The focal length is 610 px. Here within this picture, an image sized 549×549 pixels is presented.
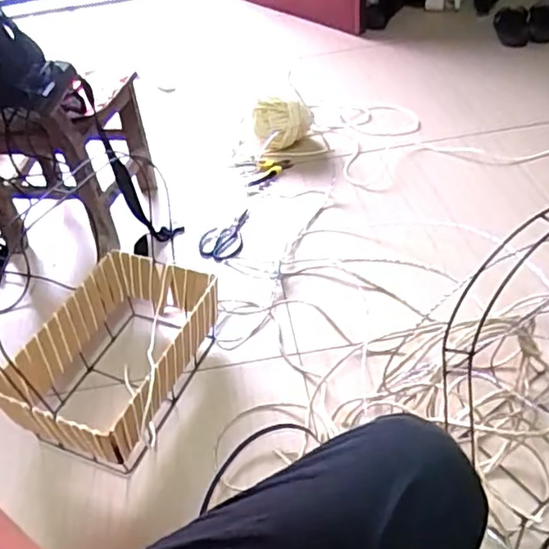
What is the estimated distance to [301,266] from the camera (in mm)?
1245

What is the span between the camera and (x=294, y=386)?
1.038 m

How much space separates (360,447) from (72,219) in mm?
1187

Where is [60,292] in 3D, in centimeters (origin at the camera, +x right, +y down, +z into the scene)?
(-44.2, 3.6, 124.9)

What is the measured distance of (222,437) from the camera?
0.970m

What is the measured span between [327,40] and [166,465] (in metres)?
1.544

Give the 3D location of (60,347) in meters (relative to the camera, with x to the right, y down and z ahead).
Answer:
(-0.363, 0.124, 1.031)

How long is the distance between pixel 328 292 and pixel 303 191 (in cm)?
32.6

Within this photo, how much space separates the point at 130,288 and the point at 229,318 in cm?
20.0

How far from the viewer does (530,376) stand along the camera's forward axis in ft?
3.343

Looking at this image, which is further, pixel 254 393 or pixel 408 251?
pixel 408 251

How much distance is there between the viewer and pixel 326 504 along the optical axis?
1.358 feet

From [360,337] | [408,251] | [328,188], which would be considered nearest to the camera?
[360,337]

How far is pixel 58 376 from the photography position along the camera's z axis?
3.429 ft

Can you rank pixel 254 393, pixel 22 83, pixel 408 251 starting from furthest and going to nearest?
pixel 408 251 > pixel 254 393 > pixel 22 83

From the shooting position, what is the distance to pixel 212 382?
1.075 metres

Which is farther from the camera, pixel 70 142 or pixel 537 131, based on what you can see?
pixel 537 131

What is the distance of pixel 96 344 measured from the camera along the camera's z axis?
1.115m

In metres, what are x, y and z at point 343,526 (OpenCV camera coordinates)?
(0.044, 0.162, 0.401)

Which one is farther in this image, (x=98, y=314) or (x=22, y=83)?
(x=98, y=314)

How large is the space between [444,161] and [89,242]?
2.939 feet

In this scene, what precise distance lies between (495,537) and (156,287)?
68.2 centimetres

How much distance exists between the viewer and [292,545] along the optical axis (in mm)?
397
